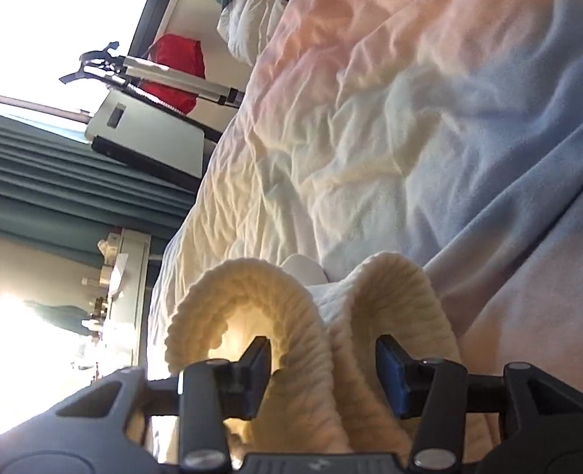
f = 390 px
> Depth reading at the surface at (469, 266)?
16.4 cm
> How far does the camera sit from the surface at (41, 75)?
150.9 cm
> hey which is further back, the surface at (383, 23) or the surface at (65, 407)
the surface at (383, 23)
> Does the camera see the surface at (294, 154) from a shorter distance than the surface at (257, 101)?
yes
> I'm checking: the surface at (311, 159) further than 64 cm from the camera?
no
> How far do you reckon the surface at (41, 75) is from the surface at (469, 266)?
203.2 cm
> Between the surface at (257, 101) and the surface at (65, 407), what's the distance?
44.2 cm
